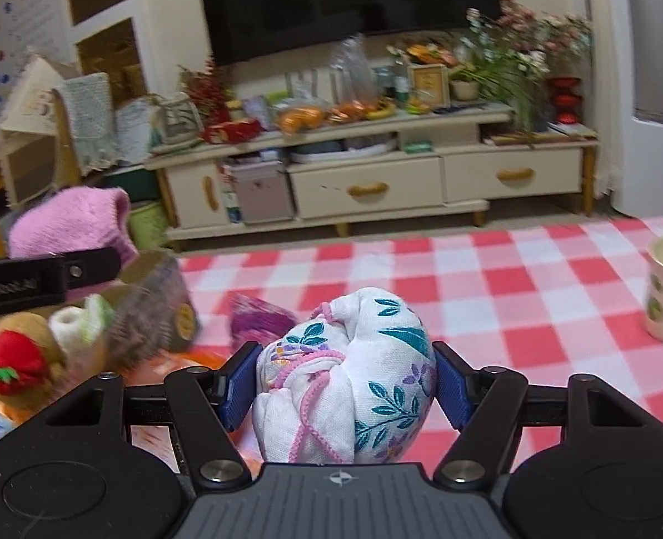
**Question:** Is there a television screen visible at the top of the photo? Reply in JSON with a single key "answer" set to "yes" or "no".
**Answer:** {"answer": "yes"}

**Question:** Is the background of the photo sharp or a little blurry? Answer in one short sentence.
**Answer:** The background is a little blurry.

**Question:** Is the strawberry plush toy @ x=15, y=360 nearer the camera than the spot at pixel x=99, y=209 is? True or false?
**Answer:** false

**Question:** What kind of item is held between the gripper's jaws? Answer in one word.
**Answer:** Fabric

